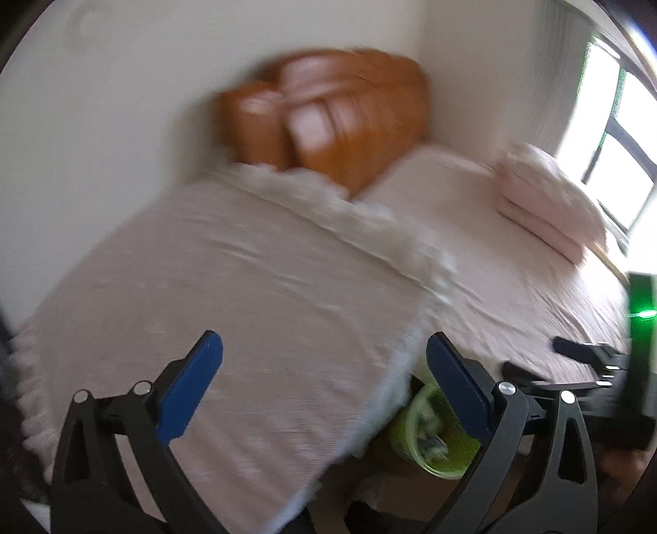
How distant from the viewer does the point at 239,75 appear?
0.474m

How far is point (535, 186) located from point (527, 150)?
0.878ft

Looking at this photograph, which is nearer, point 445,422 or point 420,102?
point 445,422

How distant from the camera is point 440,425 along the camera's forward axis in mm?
632

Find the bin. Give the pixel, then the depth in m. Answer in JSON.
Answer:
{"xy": [430, 435], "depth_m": 0.605}

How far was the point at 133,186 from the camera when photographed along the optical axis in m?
0.418

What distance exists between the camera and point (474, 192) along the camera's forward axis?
1119mm

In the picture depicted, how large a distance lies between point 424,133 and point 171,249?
1596 millimetres

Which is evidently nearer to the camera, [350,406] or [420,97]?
[350,406]

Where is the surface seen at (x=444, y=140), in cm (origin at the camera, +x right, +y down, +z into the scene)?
(84.3, -89.4, 146.7)

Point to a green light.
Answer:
(641, 314)

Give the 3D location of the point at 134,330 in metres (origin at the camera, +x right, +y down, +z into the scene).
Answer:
(-0.266, 0.088, 0.274)

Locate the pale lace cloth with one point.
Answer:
[230,296]

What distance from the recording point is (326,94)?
24.79 inches

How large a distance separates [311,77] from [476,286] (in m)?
0.822

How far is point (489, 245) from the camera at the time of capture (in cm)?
87.5

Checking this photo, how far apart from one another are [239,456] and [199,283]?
0.236 metres

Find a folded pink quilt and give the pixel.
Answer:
[546, 200]

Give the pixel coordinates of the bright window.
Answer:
(616, 136)

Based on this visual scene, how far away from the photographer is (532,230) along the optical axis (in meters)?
0.941

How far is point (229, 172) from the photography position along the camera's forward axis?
52.3 cm

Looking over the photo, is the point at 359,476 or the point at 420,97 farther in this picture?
the point at 420,97
